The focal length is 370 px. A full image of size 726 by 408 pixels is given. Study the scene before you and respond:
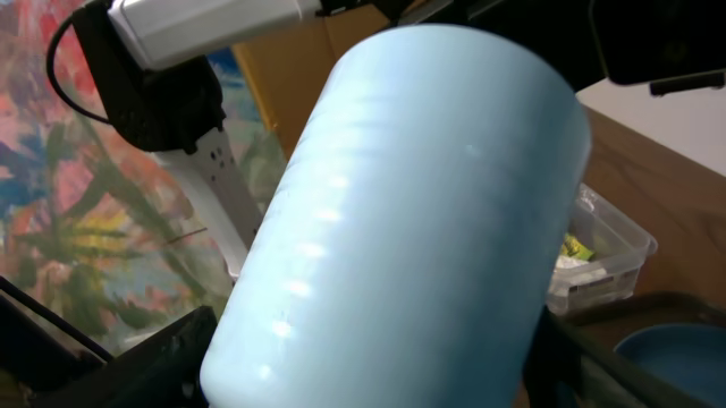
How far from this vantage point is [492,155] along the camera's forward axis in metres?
0.073

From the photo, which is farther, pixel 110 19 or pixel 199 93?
pixel 199 93

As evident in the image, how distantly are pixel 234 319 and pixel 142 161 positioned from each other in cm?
112.4

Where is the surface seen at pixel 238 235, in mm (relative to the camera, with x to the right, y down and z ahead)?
(-137, 37, 418)

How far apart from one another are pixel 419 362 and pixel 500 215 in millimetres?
31

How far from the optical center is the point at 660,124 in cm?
73.8

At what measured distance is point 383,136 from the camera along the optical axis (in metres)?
0.076

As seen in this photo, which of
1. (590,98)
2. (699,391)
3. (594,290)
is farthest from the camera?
(590,98)

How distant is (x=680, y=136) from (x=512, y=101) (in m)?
0.865

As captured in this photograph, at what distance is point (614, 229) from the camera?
0.500 meters

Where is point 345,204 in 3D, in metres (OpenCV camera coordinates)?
(-0.003, 0.000, 0.073)

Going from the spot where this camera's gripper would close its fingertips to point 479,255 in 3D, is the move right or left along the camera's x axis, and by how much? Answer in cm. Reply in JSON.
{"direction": "right", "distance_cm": 2.2}

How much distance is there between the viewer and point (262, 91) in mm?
895

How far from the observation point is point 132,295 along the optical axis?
1.306 metres

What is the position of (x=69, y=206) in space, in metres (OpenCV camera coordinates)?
(-0.865, 0.014, 1.088)

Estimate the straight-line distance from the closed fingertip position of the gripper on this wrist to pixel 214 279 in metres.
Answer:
1.328

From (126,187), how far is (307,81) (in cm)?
62.9

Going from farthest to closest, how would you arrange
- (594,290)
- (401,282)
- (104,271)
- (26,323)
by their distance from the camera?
(104,271)
(594,290)
(26,323)
(401,282)

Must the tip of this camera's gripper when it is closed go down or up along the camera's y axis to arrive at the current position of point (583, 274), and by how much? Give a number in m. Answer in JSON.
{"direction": "down", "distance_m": 0.055}

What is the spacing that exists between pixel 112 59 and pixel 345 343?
33.4 cm

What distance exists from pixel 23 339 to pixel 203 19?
0.227 metres

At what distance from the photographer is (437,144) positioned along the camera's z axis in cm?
7.3

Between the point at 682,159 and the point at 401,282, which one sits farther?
the point at 682,159

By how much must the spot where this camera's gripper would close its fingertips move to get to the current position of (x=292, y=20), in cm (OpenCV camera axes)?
(-4.6, -16.0, 15.7)

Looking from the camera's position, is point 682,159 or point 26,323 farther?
point 682,159

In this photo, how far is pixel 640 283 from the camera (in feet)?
1.659

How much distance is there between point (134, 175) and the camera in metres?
1.048
